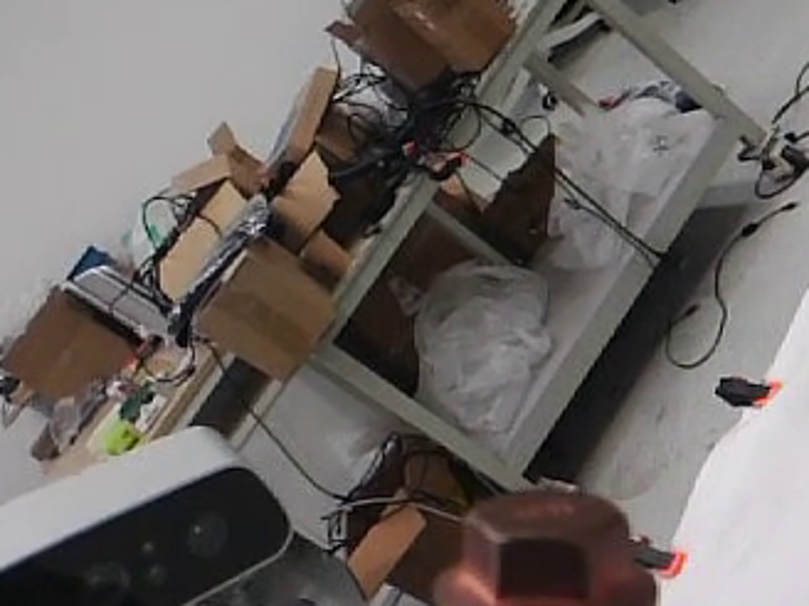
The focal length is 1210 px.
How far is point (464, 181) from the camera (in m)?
2.816
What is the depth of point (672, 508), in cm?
208.6
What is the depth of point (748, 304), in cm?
229.1
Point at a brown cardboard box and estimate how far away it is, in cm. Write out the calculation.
Position in the image: (62, 348)
Endpoints: (37, 395), (96, 316)
Size in pixels = √((96 − 37)² + (395 − 316)²) = 99 px
Physical size ≈ 26.9 cm
Depth = focal length × physical size / size in pixels = 1210 × 26.9 / 99 = 328.8 cm
